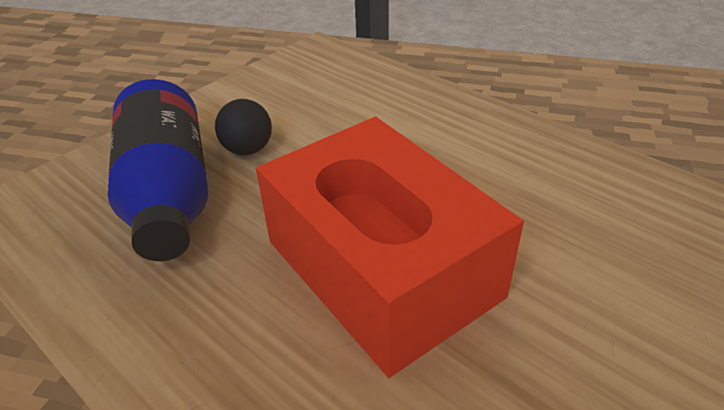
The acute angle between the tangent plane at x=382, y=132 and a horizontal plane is 0°.
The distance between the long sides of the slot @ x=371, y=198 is 4 centimetres.
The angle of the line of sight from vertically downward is 49°.
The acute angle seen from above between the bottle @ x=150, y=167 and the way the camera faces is 15°.
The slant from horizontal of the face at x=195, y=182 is 71°.
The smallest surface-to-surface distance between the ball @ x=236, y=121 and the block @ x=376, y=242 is 7 centimetres.
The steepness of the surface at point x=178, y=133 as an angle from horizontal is 40°.
